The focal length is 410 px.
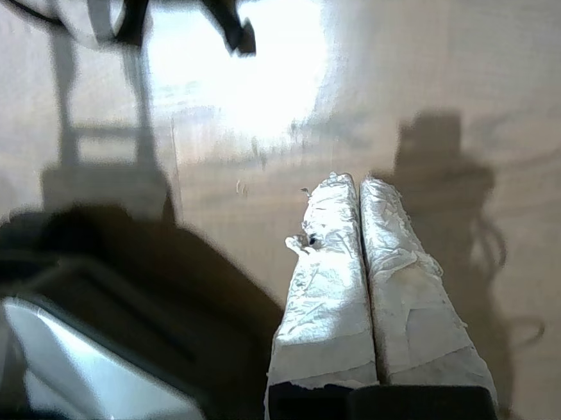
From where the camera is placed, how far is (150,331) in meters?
0.360

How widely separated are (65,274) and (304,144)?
29.1 centimetres

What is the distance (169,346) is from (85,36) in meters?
0.375

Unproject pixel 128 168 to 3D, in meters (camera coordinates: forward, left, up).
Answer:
(0.547, 0.190, 0.052)

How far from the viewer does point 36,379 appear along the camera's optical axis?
0.327 meters

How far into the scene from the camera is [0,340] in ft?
1.040

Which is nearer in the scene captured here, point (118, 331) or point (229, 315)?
point (118, 331)

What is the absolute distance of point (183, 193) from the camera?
0.547 metres

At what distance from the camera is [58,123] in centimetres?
54.2

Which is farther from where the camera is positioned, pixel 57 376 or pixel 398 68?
pixel 398 68

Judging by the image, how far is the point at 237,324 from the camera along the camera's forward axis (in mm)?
593

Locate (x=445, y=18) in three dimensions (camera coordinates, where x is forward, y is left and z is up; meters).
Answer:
(0.450, -0.186, 0.215)

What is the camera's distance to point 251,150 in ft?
1.709

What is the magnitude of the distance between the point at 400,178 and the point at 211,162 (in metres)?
0.237

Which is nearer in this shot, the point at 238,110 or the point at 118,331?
the point at 118,331

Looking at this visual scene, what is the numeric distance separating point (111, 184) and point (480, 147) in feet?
1.528

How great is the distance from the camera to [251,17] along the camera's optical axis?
47.8 cm

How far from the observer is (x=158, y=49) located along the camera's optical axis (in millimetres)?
501

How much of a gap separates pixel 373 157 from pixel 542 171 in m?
0.210

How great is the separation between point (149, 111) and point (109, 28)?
10.0 cm

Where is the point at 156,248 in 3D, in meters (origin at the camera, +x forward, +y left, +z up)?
(0.574, 0.164, -0.053)
